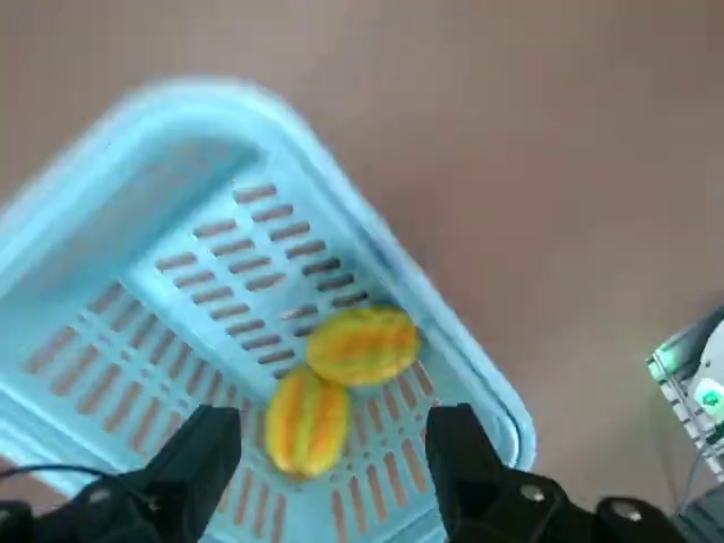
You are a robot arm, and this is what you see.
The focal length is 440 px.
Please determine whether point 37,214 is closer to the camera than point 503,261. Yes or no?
Yes.
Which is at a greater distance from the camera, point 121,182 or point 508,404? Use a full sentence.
In this photo, of point 121,182 and point 508,404, the more distant one is point 508,404.
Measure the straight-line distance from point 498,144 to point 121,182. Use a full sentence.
The real-world distance between point 498,144 and point 121,182 is approximately 310 millimetres.
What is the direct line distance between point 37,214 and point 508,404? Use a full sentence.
Point 37,214 and point 508,404 sit about 264 millimetres from each other.
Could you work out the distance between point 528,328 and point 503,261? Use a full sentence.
The Euclidean distance from point 528,328 to point 503,261 measures 85 millimetres.
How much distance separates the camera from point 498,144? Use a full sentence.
Measured from the camera, point 498,144 is 393 millimetres away.
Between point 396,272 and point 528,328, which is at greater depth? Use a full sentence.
From the camera's viewpoint, the farther of point 396,272 and point 528,328 is point 528,328.
